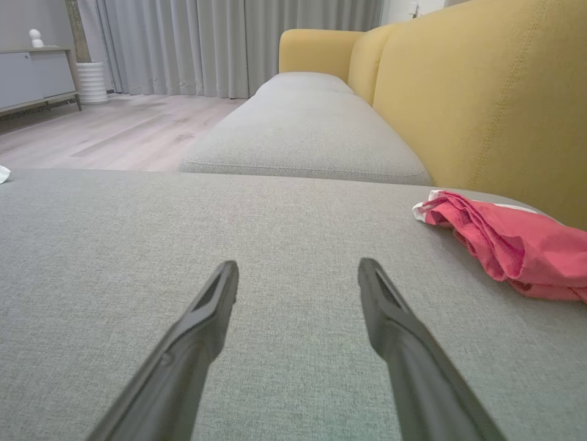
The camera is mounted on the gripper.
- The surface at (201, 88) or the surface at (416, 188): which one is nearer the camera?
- The surface at (416, 188).
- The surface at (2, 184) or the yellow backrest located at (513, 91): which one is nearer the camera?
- The surface at (2, 184).
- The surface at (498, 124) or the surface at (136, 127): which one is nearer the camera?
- The surface at (498, 124).
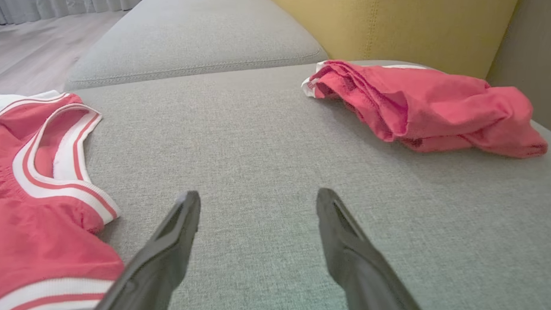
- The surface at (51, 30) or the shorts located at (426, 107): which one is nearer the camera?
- The shorts located at (426, 107).
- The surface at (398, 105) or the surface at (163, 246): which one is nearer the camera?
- The surface at (163, 246).
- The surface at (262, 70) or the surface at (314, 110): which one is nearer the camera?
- The surface at (314, 110).
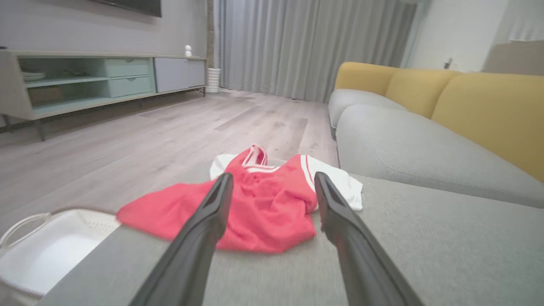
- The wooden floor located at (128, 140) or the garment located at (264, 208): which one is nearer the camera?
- The garment.
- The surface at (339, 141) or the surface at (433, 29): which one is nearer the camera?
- The surface at (339, 141).
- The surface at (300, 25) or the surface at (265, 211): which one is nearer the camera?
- The surface at (265, 211).
